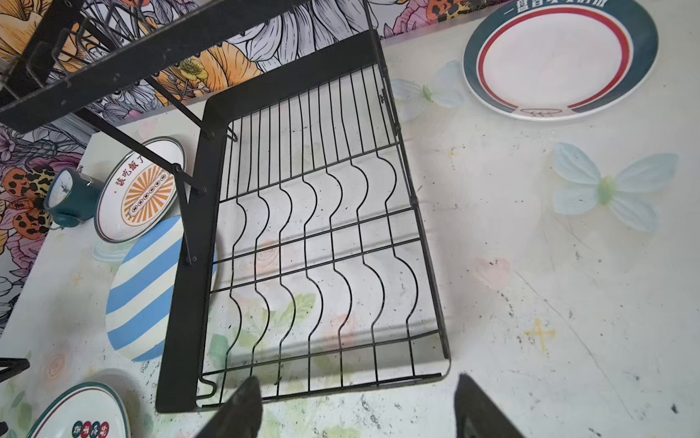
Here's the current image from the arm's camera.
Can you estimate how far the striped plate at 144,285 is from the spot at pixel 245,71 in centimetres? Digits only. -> 40.6
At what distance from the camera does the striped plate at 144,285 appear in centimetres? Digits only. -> 44.3
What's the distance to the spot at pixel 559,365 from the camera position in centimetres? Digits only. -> 24.1
